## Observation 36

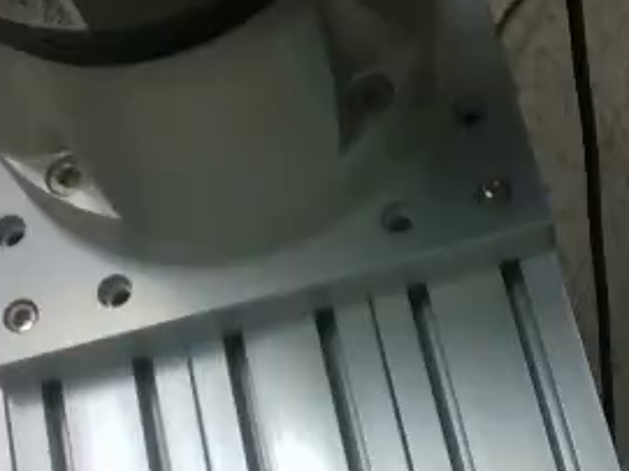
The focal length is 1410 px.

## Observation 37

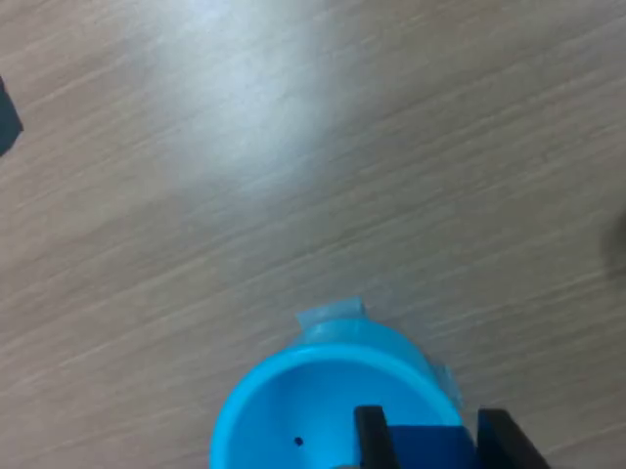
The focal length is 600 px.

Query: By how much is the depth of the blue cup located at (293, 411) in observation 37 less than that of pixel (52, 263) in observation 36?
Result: 13.8cm
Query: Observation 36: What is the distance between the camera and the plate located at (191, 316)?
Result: about 42.0cm
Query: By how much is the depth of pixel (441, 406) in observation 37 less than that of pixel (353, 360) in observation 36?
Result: 21.1cm
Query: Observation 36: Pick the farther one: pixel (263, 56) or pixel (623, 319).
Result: pixel (623, 319)
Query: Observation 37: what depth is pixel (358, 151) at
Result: about 28.5cm
